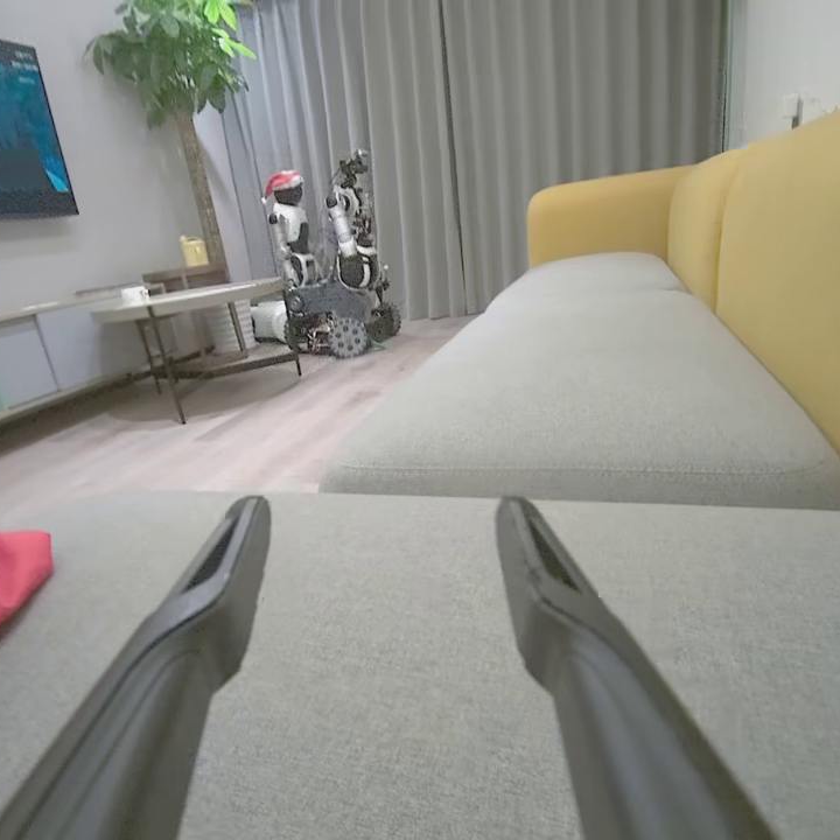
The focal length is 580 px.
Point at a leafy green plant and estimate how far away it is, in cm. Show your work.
Location: (169, 50)
Opposite edges: (102, 72), (238, 41)
Size in pixels = sqrt((238 - 102)**2 + (72 - 41)**2) = 139 px
True size ~ 72.6 cm
Depth = focal length * true size / size in pixels = 580 * 72.6 / 139 = 302.9 cm
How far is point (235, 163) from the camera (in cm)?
387.2
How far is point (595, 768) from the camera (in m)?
0.068
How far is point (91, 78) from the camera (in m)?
2.803
